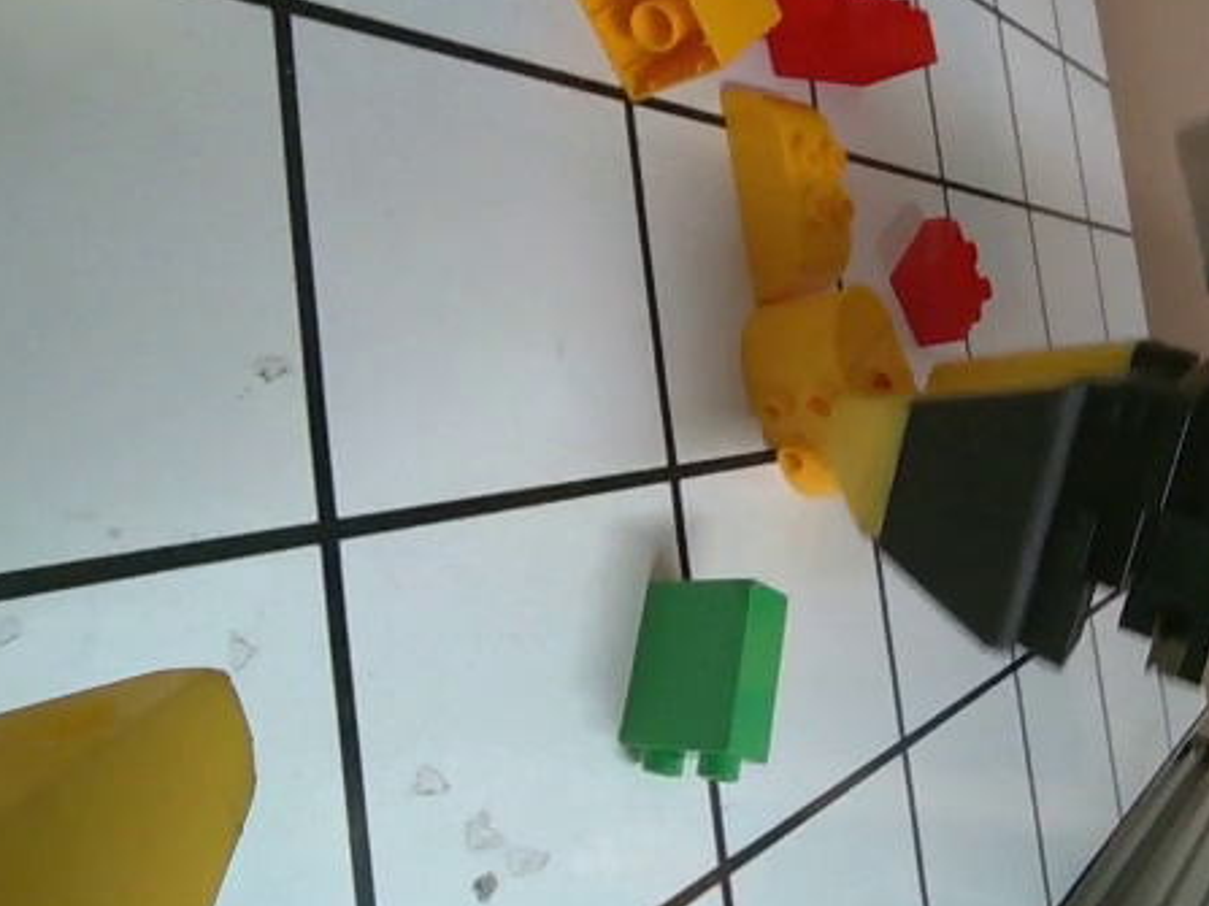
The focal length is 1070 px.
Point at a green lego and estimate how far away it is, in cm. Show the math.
Position in the image: (704, 669)
Endpoints: (693, 749), (716, 583)
Span in the image = sqrt((716 - 693)^2 + (749 - 583)^2) = 168 px
Actual span: about 3.6 cm
Distance = focal length * actual span / span in the image = 1070 * 3.6 / 168 = 22.9 cm
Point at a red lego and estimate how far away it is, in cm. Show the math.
Position in the image: (939, 288)
Endpoints: (919, 231), (962, 337)
Span in the image = sqrt((962 - 919)^2 + (337 - 231)^2) = 114 px
Actual span: about 4.4 cm
Distance = focal length * actual span / span in the image = 1070 * 4.4 / 114 = 41.3 cm
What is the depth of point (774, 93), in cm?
34.7
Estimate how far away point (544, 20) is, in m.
0.262
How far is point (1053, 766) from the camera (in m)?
0.448
